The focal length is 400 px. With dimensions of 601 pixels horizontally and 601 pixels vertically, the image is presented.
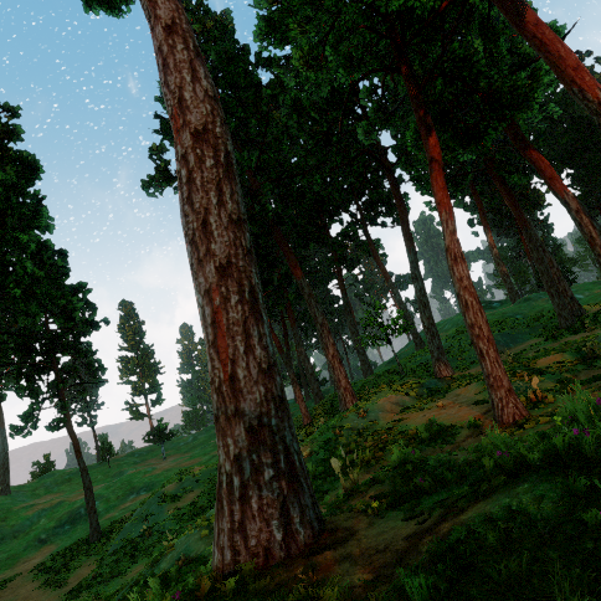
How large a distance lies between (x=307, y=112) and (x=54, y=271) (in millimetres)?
17655

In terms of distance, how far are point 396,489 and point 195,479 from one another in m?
26.8

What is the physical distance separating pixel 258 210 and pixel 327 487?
2215cm

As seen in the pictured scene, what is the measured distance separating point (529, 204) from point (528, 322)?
96.4 feet

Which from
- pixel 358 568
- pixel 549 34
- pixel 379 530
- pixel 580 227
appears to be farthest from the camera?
pixel 580 227

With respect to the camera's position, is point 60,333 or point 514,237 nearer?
point 60,333

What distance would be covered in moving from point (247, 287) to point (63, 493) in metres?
52.4

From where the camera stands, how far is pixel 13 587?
84.5 feet

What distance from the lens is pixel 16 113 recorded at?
25.5 metres

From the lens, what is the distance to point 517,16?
9004mm

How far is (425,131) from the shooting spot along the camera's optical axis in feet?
40.7

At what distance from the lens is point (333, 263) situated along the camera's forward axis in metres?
42.4

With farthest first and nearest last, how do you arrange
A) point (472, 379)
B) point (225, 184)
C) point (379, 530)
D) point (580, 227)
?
point (472, 379) → point (580, 227) → point (225, 184) → point (379, 530)

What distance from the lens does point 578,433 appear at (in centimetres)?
357

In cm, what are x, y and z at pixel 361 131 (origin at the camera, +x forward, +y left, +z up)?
(1832, -286, 782)

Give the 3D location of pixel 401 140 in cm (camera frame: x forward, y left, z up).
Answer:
(2299, -590, 926)

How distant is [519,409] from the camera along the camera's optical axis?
10.5m

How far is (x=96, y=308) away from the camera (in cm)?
3424

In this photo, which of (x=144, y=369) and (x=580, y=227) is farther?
(x=144, y=369)

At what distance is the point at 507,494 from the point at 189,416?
3124 inches

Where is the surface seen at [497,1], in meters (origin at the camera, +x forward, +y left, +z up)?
(9.34, -4.68, 7.09)

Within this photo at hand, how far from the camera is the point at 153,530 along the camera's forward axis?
77.1ft

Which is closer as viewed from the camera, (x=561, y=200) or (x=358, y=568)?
(x=358, y=568)
